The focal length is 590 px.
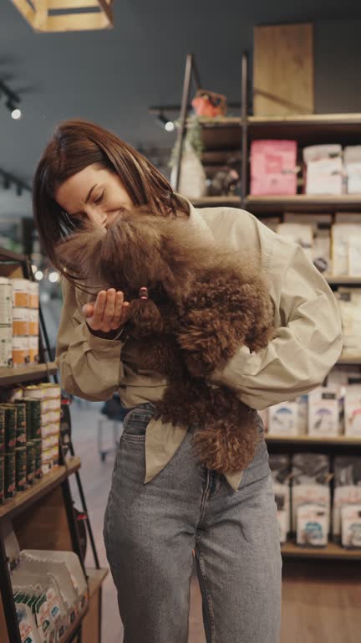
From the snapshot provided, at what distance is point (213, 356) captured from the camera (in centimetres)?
96

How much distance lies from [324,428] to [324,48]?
2.26 m

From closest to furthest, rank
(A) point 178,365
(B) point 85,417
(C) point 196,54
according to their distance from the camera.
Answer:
(A) point 178,365 < (C) point 196,54 < (B) point 85,417

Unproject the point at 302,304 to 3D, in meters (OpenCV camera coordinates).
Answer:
(0.22, -0.03, 1.07)

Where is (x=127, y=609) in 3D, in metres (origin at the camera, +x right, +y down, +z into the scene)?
(-0.10, 0.53, 1.08)

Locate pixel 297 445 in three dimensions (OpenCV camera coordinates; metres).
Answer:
(0.70, 0.74, 3.53)

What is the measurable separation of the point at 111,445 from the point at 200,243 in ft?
19.2

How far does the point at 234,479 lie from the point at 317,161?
2583mm

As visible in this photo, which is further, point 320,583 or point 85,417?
point 85,417

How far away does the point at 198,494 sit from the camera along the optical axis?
103cm

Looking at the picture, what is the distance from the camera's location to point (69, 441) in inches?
90.3

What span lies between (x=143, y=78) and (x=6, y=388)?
3.68 m

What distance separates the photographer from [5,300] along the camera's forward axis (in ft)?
5.62

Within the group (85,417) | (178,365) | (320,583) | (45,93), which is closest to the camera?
(178,365)

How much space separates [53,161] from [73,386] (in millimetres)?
445

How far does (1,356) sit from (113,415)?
4.30m

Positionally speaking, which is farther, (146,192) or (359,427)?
(359,427)

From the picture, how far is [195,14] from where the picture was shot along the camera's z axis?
388 cm

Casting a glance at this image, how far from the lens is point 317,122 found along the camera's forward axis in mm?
3139

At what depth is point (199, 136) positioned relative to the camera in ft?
11.0

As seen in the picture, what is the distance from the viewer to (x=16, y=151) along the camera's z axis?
6.40 m

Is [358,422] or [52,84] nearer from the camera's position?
[358,422]

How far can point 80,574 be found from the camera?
201 centimetres
